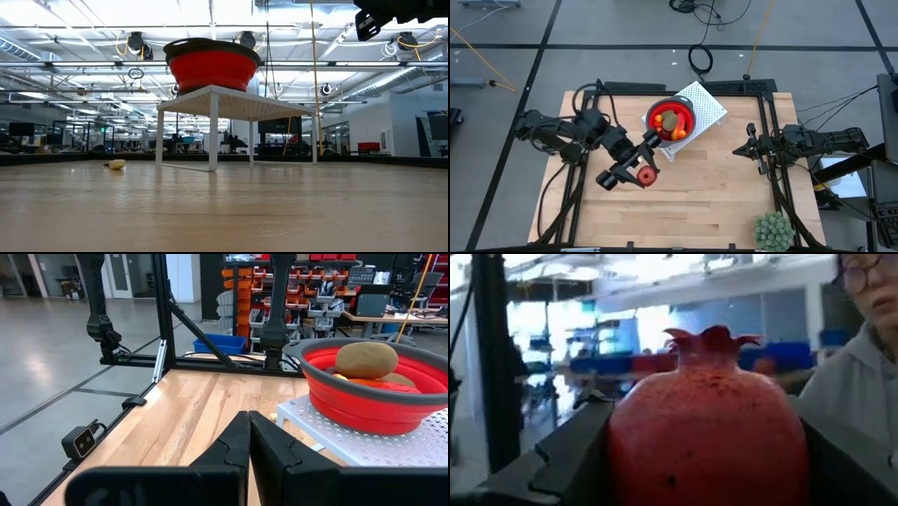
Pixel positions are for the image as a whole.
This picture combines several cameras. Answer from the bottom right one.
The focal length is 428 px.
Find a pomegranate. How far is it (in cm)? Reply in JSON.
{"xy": [709, 451], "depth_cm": 7.9}
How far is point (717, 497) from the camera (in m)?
0.078
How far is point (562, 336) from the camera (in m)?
5.220
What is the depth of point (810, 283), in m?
5.210
